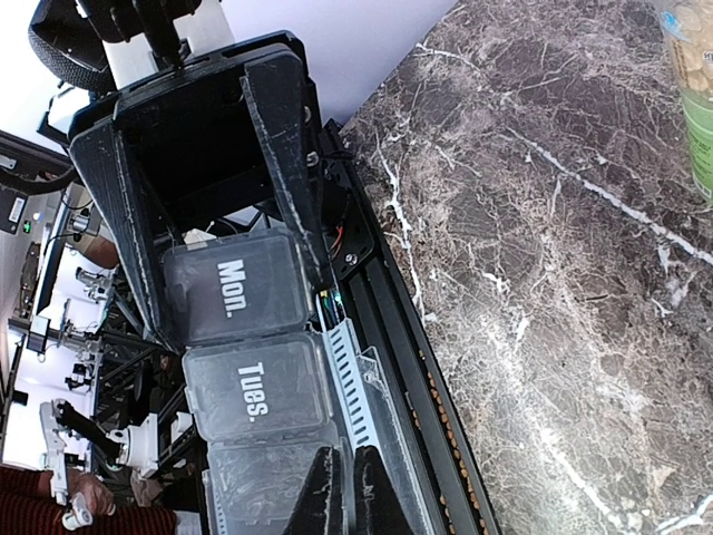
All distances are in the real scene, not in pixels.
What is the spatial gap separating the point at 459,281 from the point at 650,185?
7.27 inches

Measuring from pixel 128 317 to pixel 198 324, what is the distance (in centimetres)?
366.8

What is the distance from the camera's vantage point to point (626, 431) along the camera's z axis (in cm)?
18.6

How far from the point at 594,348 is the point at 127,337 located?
3.488 meters

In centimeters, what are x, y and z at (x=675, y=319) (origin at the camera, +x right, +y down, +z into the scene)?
(21.4, 3.3, 18.2)

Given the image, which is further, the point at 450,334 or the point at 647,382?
the point at 450,334

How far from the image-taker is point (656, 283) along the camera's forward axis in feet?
0.651

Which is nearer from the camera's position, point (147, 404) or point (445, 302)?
point (445, 302)

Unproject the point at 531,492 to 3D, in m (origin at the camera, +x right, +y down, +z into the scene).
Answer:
(0.134, 0.161, 0.220)

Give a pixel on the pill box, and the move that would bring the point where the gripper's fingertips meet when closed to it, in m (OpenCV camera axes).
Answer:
(257, 390), offset (-0.023, -0.020, 0.001)

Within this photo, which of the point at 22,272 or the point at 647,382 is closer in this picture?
the point at 647,382

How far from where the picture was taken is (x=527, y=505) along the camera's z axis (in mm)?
218

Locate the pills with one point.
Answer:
(689, 50)

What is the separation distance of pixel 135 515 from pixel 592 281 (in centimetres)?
109.1

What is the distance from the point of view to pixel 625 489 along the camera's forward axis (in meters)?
0.171

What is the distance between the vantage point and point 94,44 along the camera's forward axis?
13.8cm

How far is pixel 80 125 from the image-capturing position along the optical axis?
4.43 inches

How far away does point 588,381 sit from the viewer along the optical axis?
0.718 feet

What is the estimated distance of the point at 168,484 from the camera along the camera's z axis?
1.885 m
